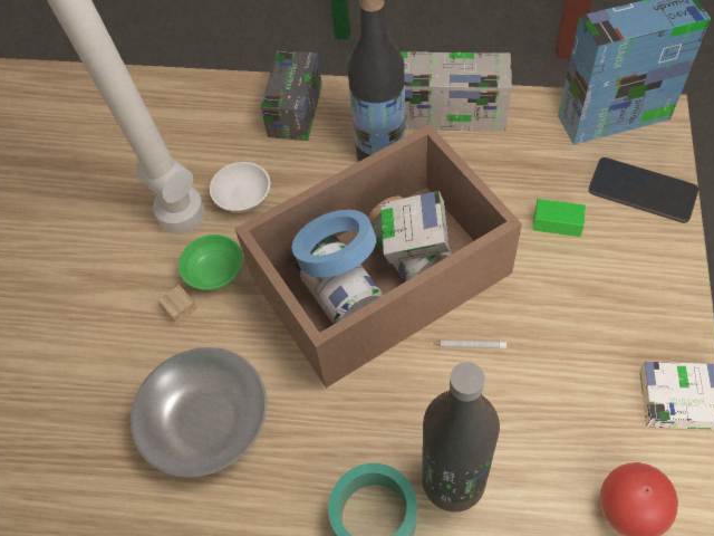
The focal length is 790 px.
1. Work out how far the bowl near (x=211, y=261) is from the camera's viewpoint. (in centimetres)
112.0
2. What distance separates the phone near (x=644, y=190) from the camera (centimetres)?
113.1
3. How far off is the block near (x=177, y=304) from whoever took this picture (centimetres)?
106.9
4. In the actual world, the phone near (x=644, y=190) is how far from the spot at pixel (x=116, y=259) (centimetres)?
76.2
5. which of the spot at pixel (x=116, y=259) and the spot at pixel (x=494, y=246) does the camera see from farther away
spot at pixel (x=116, y=259)
